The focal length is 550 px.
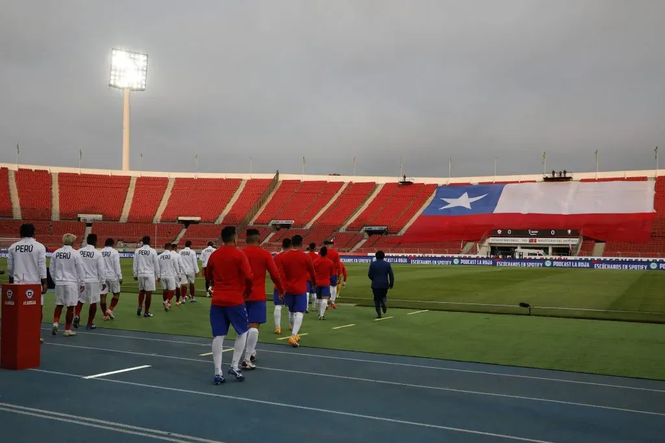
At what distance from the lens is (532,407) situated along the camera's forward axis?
711cm

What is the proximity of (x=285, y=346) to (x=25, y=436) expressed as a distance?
605cm

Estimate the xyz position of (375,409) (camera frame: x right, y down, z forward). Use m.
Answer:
(0.54, 2.35, 6.87)

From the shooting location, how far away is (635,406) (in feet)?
23.5

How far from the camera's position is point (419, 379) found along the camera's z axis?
855cm

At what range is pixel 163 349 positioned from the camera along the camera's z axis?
10.8m

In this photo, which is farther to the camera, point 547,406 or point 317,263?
point 317,263

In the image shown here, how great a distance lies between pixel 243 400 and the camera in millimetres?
7176

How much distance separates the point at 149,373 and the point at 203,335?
3953mm

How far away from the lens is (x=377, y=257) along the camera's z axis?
51.8ft

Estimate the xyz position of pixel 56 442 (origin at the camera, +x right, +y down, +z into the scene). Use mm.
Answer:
(-2775, 2222, 5543)

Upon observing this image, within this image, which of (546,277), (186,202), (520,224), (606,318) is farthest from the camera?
(186,202)

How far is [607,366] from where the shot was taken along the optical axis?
971cm

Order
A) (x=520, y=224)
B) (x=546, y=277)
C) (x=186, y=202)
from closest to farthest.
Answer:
1. (x=546, y=277)
2. (x=520, y=224)
3. (x=186, y=202)

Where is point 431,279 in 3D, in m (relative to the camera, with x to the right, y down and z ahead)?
(5.73, 3.38, 31.86)

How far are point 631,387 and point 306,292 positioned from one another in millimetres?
6047

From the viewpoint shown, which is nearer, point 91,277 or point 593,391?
point 593,391

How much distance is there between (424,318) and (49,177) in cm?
7443

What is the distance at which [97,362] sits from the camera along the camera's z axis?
936cm

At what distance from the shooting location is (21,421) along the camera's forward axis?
614 cm

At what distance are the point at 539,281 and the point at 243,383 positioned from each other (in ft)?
88.9

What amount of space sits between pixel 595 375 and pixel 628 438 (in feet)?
10.8

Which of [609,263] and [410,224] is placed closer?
[609,263]
